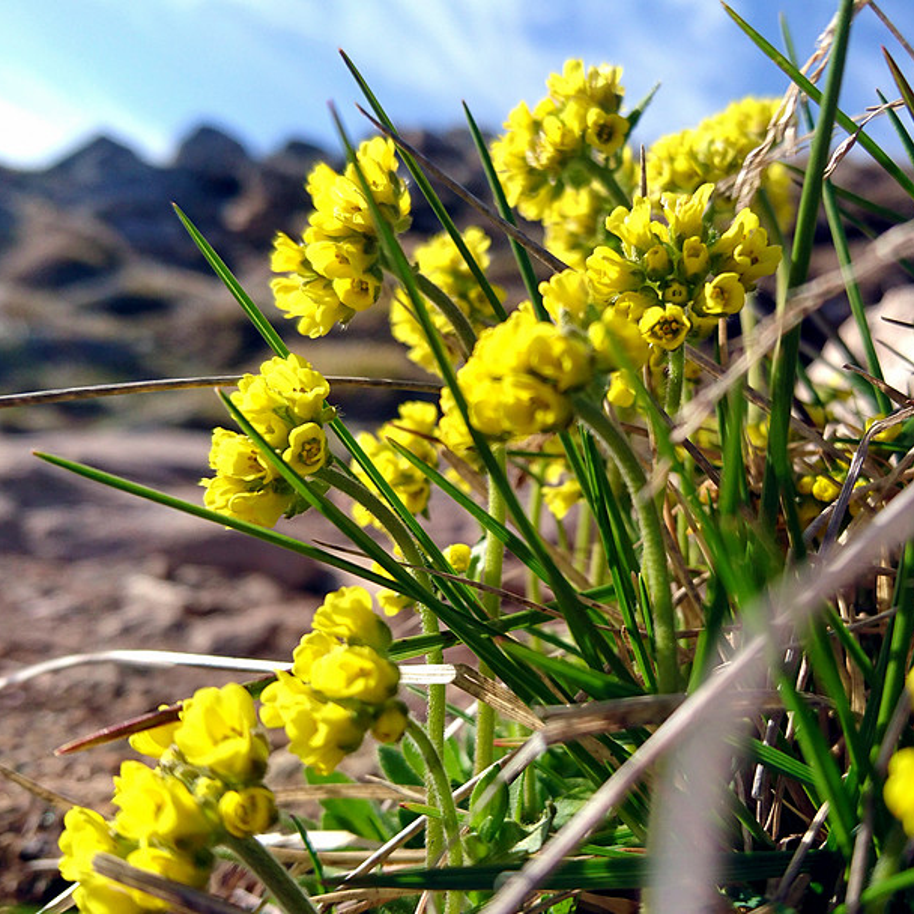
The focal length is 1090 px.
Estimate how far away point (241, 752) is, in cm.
8.6
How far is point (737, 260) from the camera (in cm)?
11.2
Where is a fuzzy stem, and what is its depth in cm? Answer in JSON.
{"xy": [492, 611], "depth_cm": 12.0}
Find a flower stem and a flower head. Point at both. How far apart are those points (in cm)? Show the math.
Flower stem: at (415, 570), depth ≈ 10.9 cm
Flower head: at (340, 241), depth ≈ 12.2 cm
Gap in the image plane ≈ 3.7 cm
Depth gap = 12.2 − 10.9 = 1.3 cm
Straight-line distance = √(gap in the image plane² + depth gap²) = √(3.7² + 1.3²) = 3.9 cm
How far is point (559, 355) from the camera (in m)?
0.085
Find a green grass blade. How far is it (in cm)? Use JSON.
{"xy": [220, 519], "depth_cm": 10.2}
